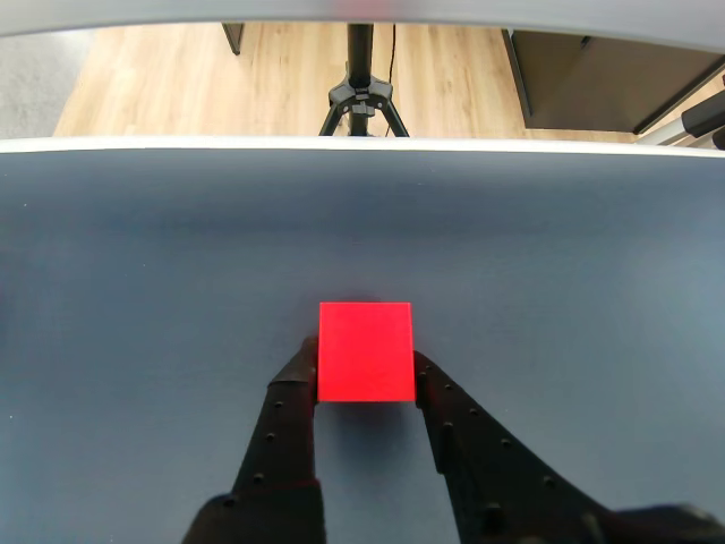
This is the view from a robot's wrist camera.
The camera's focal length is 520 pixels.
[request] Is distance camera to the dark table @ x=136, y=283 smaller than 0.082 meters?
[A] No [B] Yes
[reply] [A]
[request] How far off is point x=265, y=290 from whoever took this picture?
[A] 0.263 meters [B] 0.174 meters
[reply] [B]
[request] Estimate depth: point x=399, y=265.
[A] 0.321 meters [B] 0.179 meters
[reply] [B]
